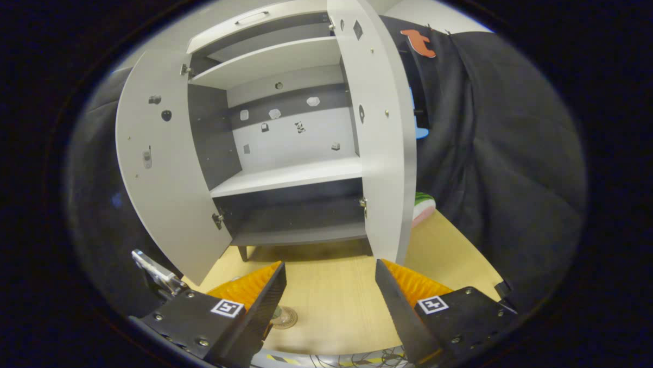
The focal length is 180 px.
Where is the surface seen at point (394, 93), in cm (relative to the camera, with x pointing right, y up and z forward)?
(6.5, 10.0, 13.8)

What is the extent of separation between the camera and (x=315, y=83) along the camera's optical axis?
0.566m

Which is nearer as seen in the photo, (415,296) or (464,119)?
(415,296)

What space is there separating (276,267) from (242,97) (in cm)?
73.2

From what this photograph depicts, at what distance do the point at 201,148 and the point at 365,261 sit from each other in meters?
0.669

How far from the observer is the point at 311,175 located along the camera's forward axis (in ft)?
1.477

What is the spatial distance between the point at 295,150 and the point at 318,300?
1.950 feet

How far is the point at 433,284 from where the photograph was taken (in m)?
0.082

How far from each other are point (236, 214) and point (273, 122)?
0.433 metres

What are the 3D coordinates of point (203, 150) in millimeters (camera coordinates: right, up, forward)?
(-387, 127, 439)

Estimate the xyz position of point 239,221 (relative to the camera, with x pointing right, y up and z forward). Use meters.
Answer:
(-0.346, -0.163, 0.609)

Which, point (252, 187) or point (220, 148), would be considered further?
point (220, 148)

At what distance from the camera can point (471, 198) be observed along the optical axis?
2.601ft

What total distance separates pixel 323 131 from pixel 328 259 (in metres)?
0.527

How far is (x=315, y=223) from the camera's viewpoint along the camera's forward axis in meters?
0.602

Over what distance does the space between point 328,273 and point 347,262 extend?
7.7 centimetres

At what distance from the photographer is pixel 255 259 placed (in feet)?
1.933

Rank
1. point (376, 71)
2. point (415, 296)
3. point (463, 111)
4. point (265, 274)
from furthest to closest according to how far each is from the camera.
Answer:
point (463, 111)
point (376, 71)
point (265, 274)
point (415, 296)

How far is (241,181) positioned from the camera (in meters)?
0.507

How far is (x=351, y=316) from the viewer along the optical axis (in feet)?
1.042

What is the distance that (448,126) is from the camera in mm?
671

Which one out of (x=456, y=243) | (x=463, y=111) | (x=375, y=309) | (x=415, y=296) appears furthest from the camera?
(x=463, y=111)
